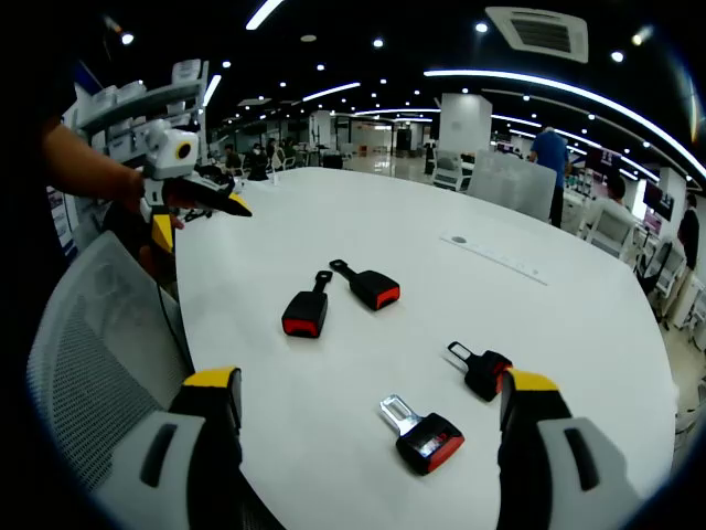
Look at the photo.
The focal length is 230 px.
Query: How far off is the point at [278, 210] from whoever took this picture? No need to be exact. Answer in a sentence.
Result: Its depth is about 754 millimetres.
Query: Tell me the distance from the camera to the point at [211, 311]. No need to be exact. Answer in a sentence.
Result: That's 316 millimetres.
Query: What is the distance between the camera and the point at [312, 161]? No need to be exact. Answer in a sentence.
Result: The point at [312, 161] sits about 5660 millimetres away.
Query: Are the camera and the point at [375, 320] less than 700 millimetres apart? Answer yes or no.
Result: yes
Query: Calculate the distance from the point at [375, 320] to the point at [278, 210]. No need to be exact. Tell me briefly.
Result: Roughly 601 millimetres in a straight line.
Query: the depth at the point at [269, 379]? No need to be exact. Answer in a sentence.
Result: The camera is 229 millimetres from the point at [269, 379].
Query: Could you estimate how far the point at [345, 361] is from the camera? No need to be exact. Tell me briefly.
Result: About 259 millimetres.
Query: Tell me how far it is between the point at [541, 332] and the point at [345, 361]. No need to be exact. Answer in a sentence.
Result: It's about 306 millimetres.
